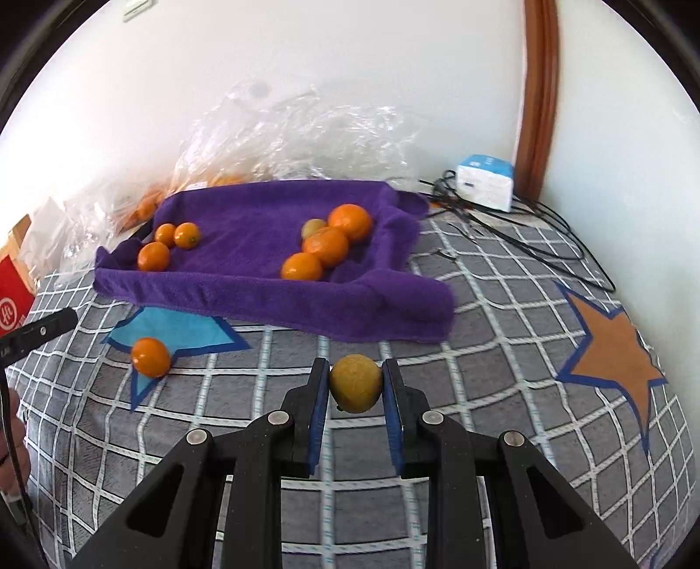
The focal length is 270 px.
- In the actual world, the spot at pixel x=184, y=213 is how far from the spot at pixel x=207, y=372 (cm)? Number only.
= 29.6
- Which has the larger distance to the camera, the spot at pixel x=144, y=217 or the spot at pixel x=510, y=406?
= spot at pixel x=144, y=217
- The spot at pixel x=144, y=217 is how far from the spot at pixel x=332, y=143 (cm)? Number only.
= 36.9
- Seen from the camera, which is farther off, the spot at pixel x=397, y=356 or the spot at pixel x=332, y=143?
= spot at pixel x=332, y=143
